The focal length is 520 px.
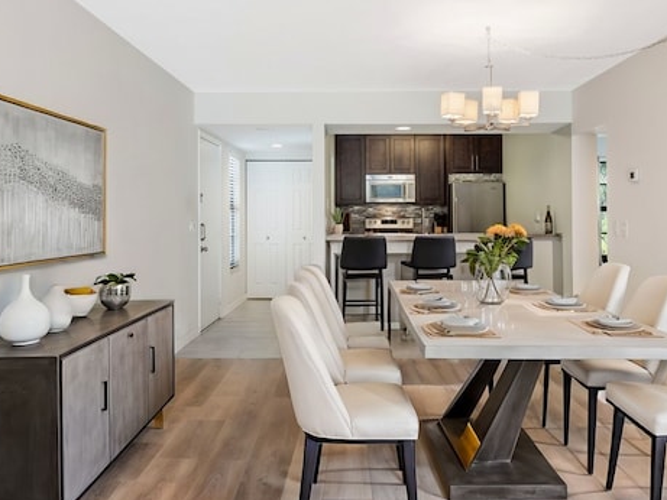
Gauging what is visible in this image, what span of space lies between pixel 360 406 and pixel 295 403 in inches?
10.3

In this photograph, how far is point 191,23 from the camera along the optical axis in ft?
10.7

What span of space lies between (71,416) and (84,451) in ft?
0.64

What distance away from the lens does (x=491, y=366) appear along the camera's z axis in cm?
285

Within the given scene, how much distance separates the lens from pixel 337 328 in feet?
10.2

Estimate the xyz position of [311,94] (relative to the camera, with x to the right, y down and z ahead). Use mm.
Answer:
(-215, -1540, 5066)

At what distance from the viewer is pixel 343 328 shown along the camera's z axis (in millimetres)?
3236

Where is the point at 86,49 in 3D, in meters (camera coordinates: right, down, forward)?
(-1.48, -1.20, 3.03)

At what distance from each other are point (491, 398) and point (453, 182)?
5.18 m

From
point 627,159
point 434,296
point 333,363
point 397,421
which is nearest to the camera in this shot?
point 397,421

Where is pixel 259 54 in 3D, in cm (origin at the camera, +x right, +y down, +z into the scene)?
(-56, -150, 389)

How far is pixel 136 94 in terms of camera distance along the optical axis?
12.2 ft

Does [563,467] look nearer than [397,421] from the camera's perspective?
No

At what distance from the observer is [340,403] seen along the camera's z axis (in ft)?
6.51

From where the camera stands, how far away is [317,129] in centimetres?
509

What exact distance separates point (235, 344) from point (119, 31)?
9.81 feet

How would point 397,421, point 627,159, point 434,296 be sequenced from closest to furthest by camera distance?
point 397,421 → point 434,296 → point 627,159

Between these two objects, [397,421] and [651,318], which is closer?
[397,421]

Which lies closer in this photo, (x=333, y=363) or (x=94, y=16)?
(x=333, y=363)

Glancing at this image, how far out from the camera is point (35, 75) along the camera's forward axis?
255 cm

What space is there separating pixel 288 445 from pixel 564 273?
381 centimetres

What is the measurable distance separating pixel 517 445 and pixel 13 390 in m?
2.24

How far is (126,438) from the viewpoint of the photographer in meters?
2.50
